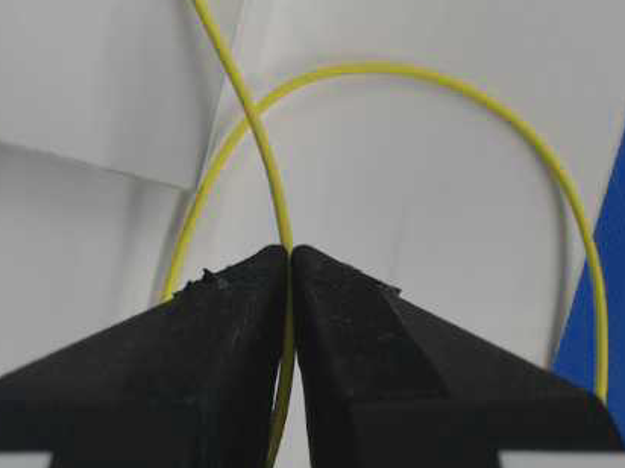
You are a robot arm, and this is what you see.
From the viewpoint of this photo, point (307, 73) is 21.2 cm away.
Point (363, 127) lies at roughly 21.8 cm from the camera.
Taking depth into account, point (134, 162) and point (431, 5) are 7.6 cm apart.
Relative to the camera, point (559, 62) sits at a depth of 22.1 cm.
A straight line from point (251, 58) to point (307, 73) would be 1.3 cm long.
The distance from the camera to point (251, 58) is 21.1 cm.
